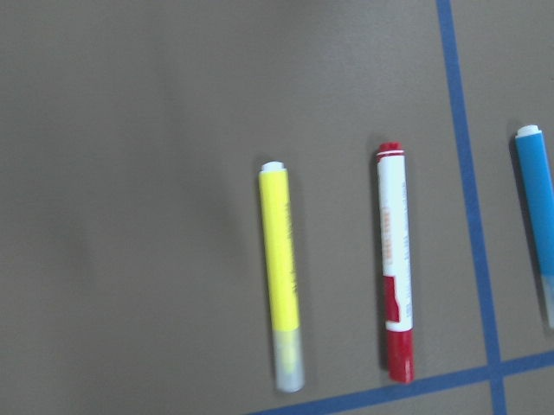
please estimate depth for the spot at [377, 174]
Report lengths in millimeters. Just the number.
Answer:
241
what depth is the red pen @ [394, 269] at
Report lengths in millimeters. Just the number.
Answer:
233
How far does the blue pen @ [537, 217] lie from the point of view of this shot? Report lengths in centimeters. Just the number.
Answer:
24.7
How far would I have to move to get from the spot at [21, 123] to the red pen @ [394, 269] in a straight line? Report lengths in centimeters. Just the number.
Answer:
22.6
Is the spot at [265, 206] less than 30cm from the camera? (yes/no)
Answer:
Yes
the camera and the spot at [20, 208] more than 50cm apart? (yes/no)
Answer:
No
